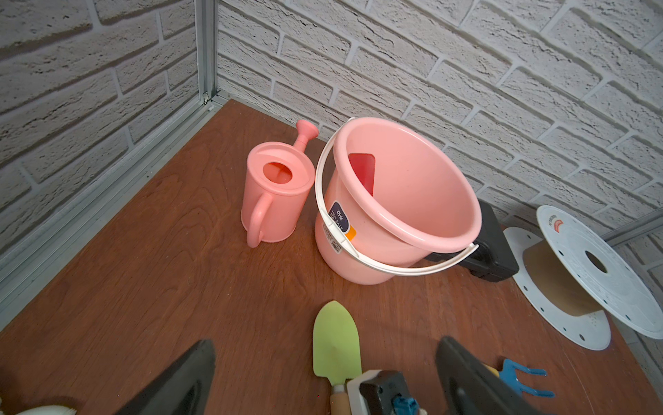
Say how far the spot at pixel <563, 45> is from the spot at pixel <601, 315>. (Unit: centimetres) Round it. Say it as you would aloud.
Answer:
fifty-nine centimetres
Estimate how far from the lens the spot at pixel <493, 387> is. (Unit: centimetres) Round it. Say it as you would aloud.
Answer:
six centimetres
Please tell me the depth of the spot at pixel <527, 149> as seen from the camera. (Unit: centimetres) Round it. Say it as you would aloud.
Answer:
fifty-six centimetres
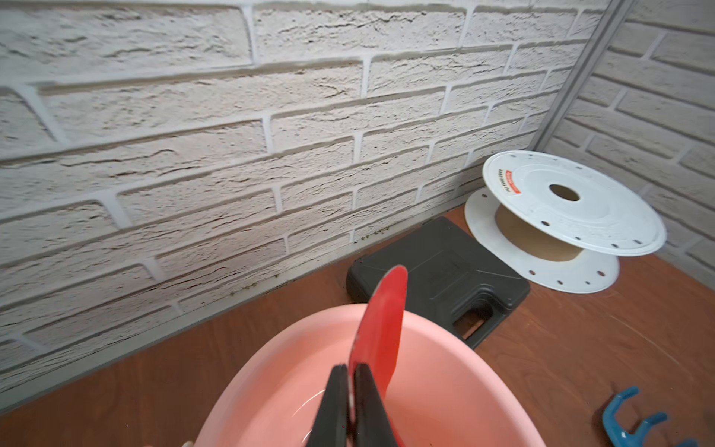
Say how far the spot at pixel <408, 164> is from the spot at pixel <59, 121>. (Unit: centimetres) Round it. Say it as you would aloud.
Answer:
forty-three centimetres
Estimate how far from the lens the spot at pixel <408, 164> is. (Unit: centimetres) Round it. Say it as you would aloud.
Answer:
forty-seven centimetres
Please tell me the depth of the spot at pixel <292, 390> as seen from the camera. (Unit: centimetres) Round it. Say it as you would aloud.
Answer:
twenty-two centimetres
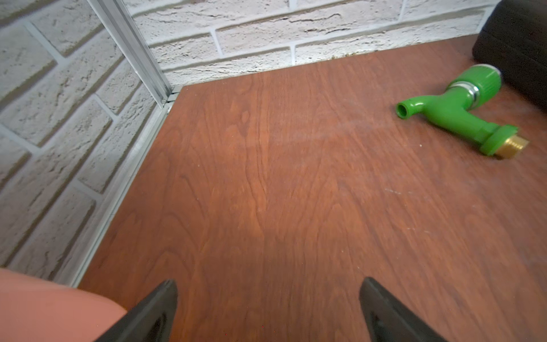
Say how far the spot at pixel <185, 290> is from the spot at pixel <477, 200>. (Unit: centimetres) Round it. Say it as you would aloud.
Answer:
twenty-six centimetres
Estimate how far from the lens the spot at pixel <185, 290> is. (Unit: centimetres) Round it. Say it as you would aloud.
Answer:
seventeen centimetres
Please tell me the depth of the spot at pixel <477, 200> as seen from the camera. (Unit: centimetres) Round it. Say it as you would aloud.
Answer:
sixteen centimetres
